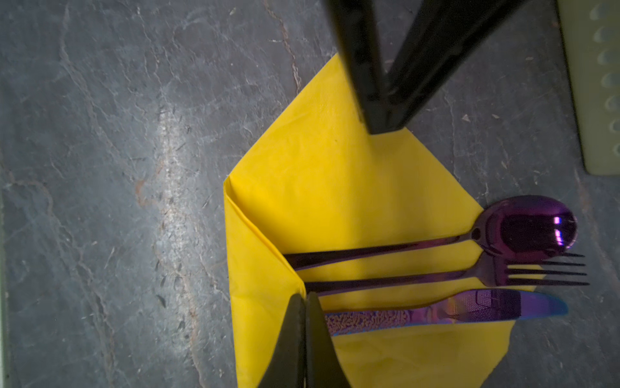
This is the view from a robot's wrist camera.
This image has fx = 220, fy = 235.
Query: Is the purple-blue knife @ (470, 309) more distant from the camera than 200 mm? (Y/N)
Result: N
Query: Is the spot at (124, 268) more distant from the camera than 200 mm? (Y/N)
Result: N
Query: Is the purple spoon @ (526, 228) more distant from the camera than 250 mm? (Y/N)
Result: N
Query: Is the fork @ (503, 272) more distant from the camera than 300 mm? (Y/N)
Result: N
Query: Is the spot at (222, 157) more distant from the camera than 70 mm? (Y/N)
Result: Y
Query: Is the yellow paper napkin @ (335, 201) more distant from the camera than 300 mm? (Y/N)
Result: N
